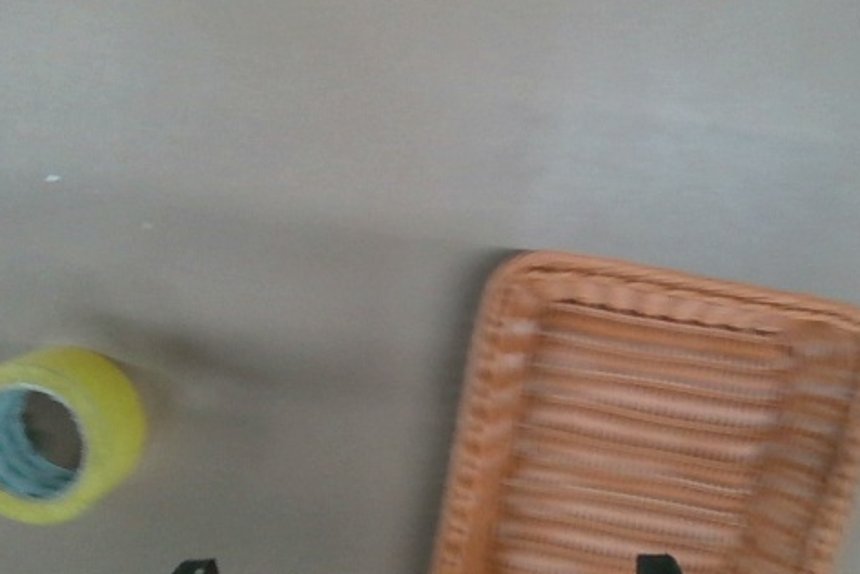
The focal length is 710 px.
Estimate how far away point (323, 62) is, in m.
0.447
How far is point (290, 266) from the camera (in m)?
0.470
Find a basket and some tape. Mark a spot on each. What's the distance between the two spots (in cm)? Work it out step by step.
Basket: at (653, 474), depth ~ 48.5 cm
Tape: at (112, 403), depth ~ 46.2 cm
Difference in the image plane ~ 36.6 cm
Depth difference = 48.5 - 46.2 = 2.3 cm
Straight-line distance = sqrt(difference in the image plane**2 + depth difference**2) = sqrt(36.6**2 + 2.3**2) = 36.7 cm
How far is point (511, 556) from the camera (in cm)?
49.7
